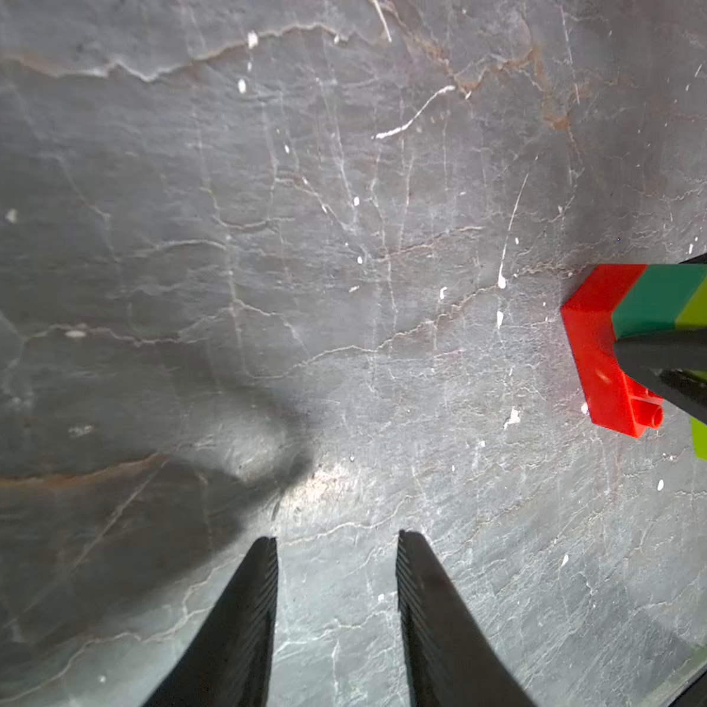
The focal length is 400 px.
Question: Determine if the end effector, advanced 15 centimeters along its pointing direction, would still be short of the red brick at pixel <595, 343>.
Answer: no

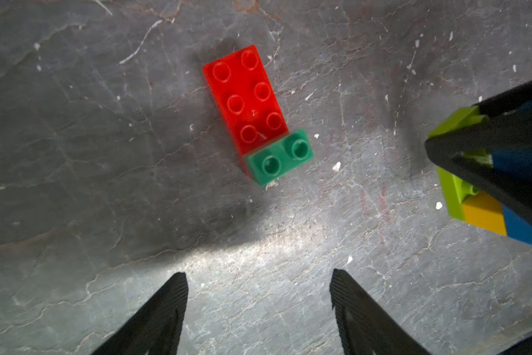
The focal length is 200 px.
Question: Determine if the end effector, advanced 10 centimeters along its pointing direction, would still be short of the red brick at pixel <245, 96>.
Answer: no

